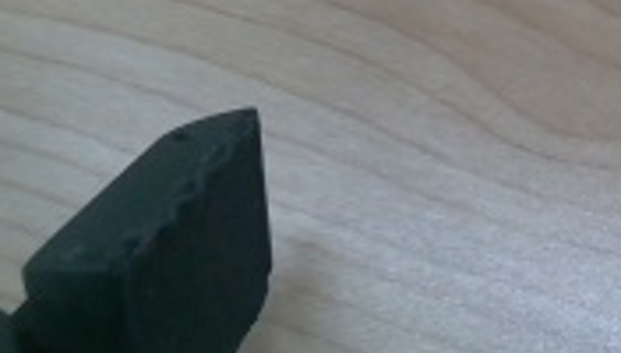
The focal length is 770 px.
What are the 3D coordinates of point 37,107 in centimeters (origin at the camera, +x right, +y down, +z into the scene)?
(-4.2, -1.2, 13.5)

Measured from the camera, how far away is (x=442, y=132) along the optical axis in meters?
0.12

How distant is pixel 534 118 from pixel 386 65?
26mm

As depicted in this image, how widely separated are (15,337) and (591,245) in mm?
73

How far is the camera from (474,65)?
0.12 meters

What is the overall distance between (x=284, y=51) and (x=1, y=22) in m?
0.05

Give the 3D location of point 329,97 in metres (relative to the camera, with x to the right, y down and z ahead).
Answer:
(0.004, -0.013, 0.126)

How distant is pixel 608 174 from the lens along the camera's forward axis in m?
0.11

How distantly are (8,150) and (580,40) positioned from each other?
0.303ft

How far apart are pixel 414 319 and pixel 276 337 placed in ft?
0.06

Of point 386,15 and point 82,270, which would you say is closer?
point 82,270

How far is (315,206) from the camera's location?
0.387 feet

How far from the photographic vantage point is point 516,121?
117 millimetres

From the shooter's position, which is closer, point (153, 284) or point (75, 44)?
point (153, 284)

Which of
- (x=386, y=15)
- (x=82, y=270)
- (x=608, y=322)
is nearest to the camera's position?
(x=82, y=270)

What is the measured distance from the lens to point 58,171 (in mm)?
128

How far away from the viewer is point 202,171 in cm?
8.0

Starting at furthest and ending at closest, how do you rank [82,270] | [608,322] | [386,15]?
[386,15]
[608,322]
[82,270]

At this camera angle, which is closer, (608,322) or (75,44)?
(608,322)

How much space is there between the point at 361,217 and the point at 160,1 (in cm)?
5.5

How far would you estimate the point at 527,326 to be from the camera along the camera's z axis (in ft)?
0.34

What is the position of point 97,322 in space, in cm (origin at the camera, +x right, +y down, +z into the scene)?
(-1.6, 1.1, 6.7)

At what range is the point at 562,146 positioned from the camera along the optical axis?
113mm
